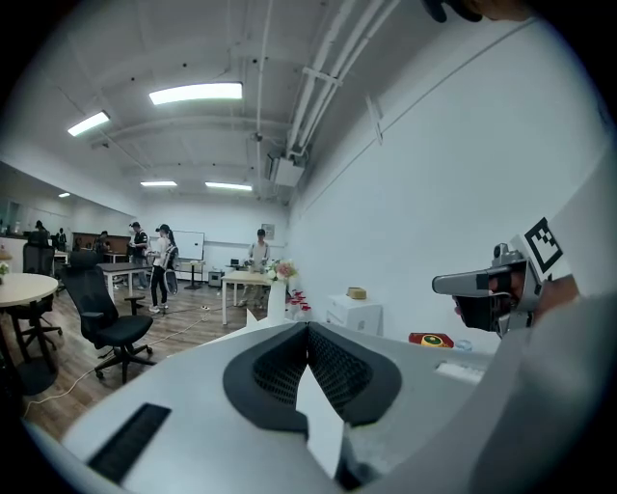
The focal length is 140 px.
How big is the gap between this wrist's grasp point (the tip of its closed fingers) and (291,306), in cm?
204.9

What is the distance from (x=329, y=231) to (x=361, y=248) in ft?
2.435

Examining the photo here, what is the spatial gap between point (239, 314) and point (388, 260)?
110.31 inches

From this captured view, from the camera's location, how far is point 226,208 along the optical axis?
195.02 inches

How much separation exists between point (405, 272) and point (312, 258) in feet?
5.873

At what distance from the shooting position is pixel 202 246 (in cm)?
461.5

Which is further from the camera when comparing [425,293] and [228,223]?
[228,223]

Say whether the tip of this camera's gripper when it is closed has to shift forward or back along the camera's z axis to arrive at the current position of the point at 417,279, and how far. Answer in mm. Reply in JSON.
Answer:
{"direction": "forward", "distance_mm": 592}

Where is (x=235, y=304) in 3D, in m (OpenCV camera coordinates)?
(-1.639, 1.295, 2.981)

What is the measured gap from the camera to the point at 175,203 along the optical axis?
165.48 inches

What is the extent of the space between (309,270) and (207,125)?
360.1 centimetres

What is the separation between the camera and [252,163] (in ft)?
11.845

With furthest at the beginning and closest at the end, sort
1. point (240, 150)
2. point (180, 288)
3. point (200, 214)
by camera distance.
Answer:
point (200, 214) → point (180, 288) → point (240, 150)

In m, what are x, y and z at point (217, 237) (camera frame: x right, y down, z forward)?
(-3.323, -0.343, 4.839)

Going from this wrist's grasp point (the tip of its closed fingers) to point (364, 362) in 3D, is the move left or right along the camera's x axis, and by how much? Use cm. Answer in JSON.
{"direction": "right", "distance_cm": 1.8}

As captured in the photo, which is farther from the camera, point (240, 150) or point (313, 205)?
point (240, 150)

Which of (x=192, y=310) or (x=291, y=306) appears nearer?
(x=291, y=306)

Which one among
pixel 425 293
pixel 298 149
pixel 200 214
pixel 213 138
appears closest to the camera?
pixel 425 293

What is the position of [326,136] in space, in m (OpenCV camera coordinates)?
(0.327, -2.008, 2.266)

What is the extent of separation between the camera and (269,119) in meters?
2.272

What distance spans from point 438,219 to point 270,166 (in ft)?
10.372

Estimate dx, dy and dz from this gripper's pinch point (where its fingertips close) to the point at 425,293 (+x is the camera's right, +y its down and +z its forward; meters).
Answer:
(0.622, 0.197, 0.531)

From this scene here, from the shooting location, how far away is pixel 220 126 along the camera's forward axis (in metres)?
2.185

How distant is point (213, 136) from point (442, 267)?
425.9cm

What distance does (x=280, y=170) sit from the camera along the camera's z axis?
2.934 m

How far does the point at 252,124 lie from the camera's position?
91.00 inches

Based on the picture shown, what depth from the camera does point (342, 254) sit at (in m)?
1.555
